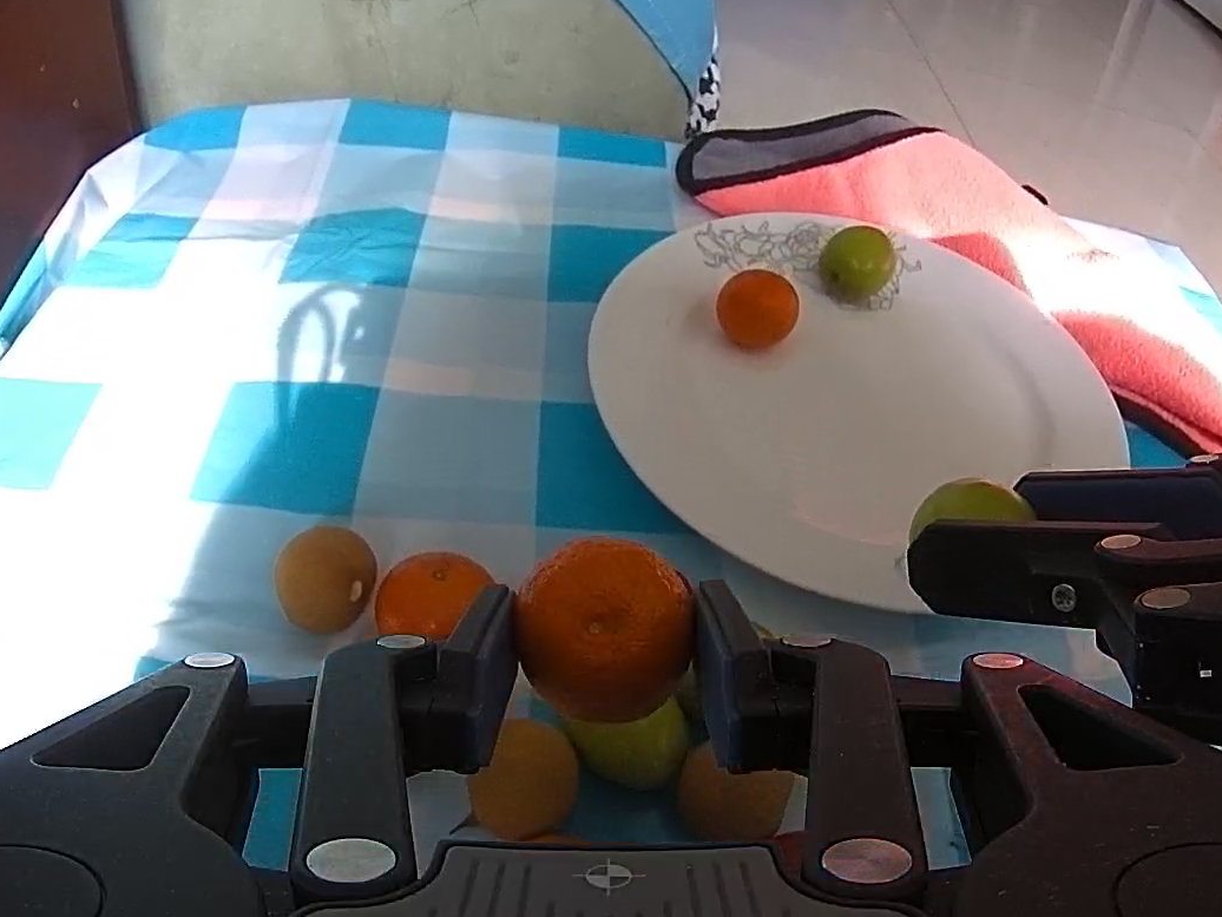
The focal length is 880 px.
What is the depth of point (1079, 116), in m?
1.40
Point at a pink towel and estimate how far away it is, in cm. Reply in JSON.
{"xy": [1170, 367], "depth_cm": 31.5}
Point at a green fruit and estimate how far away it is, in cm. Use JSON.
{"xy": [645, 751], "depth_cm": 19.9}
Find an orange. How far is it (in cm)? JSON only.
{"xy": [606, 617], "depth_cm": 13.7}
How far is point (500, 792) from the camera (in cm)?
18.8
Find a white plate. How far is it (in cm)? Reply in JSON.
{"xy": [802, 452], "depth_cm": 29.3}
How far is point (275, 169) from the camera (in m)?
0.41
